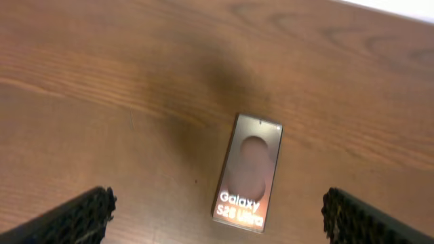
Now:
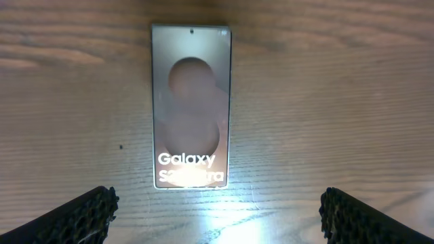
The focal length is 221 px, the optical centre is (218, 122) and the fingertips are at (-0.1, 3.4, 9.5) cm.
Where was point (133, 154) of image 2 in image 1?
[202, 189]
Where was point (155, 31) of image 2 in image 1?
[240, 117]
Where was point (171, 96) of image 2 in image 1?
[239, 156]
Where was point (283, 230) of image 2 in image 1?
out of view
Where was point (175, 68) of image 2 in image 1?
[246, 140]
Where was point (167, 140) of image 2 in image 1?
[230, 184]
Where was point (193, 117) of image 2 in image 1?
[249, 173]
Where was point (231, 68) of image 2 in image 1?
[279, 149]
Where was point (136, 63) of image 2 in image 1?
[223, 132]
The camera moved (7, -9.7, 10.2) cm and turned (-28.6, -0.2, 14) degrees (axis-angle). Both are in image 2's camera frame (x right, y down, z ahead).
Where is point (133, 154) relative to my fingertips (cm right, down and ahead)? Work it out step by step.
Same point in image 1: (202, 189)
Lens distortion: small
With the camera's turn undone = (202, 189) rotated by (28.6, 0.2, -14) degrees = (206, 79)
Parallax in y = 79 - 154 = -75 px
Pixels from centre = 79 - 122 = -43 px
Depth = (focal length * move down - pixels from centre * move ahead) / parallax = (221 * (-9.7) - (-43) * 10.2) / (-75) = (-2143.7 - (-438.6)) / (-75) = -1705.1 / (-75) = 22.7 cm
Right of the camera = (x - centre x) * depth / focal length = (133 - 218) * 22.7 / 221 = -8.7 cm
Down from the camera = (y - centre y) * depth / focal length = (154 - 122) * 22.7 / 221 = 3.3 cm
From the fingertips = (right, down, depth) - fingertips = (-8.7, 3.3, 22.7) - (-0.1, 3.4, 9.5) = (-8.6, -0.1, 13.2) cm
Between the fingers? no
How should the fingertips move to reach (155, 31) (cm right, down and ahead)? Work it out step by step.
Same point in image 1: (240, 117)
Lens distortion: small
With the camera's turn undone = (240, 117) rotated by (28.6, 0.2, -14) degrees = (227, -10)
Parallax in x = 227 - 155 = 72 px
Pixels from centre = 227 - 218 = 9 px
Depth = (focal length * move right - pixels from centre * move ahead) / parallax = (221 * 7 - 9 * 10.2) / 72 = (1547 - 91.8) / 72 = 1455.2 / 72 = 20.2 cm
Right of the camera = (x - centre x) * depth / focal length = (155 - 218) * 20.2 / 221 = -5.8 cm
Down from the camera = (y - centre y) * depth / focal length = (31 - 122) * 20.2 / 221 = -8.3 cm
From the fingertips = (right, down, depth) - fingertips = (-5.8, -8.3, 20.2) - (-0.1, 3.4, 9.5) = (-5.7, -11.7, 10.7) cm
Between the fingers? no
